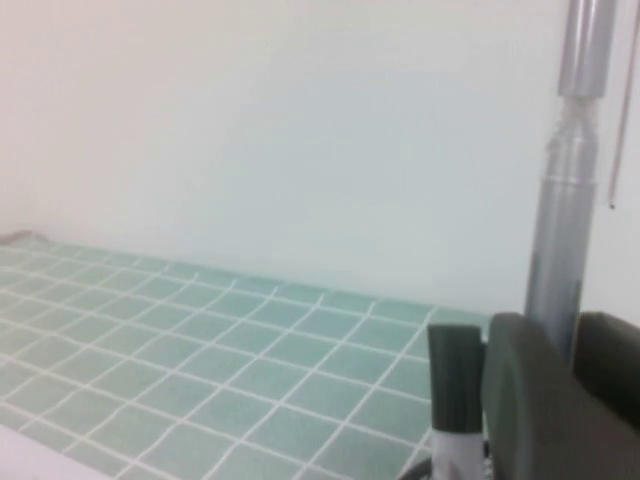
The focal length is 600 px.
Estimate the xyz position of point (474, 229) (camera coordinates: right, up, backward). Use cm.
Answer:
(12.3, 1.3, -46.0)

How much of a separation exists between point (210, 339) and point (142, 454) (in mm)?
141

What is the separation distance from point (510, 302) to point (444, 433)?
30.8cm

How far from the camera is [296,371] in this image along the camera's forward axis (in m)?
0.439

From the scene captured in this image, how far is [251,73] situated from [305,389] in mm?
274

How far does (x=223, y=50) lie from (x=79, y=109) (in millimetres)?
221

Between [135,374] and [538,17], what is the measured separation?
1.232 ft

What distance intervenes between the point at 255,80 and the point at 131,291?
0.816 ft

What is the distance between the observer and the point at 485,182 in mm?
441

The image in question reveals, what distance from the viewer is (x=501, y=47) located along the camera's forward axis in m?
0.402

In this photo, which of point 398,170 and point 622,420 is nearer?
point 622,420

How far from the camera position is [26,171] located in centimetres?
76.1

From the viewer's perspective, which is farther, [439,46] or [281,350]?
[281,350]

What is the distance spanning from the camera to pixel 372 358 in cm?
44.2

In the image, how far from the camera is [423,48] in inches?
16.97

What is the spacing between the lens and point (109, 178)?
2.219 feet

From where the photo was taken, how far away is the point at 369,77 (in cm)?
46.2

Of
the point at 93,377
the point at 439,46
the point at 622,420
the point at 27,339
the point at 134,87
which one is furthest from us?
the point at 134,87

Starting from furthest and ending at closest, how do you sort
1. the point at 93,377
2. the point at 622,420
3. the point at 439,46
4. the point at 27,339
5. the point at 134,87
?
the point at 134,87
the point at 27,339
the point at 93,377
the point at 439,46
the point at 622,420

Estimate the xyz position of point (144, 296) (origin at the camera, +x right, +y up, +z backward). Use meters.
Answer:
(-0.166, -0.049, -0.599)

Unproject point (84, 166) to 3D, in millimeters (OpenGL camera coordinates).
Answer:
(-260, 92, -694)

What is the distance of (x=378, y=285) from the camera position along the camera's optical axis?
52.9cm

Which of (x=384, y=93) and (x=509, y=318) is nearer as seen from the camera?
(x=509, y=318)
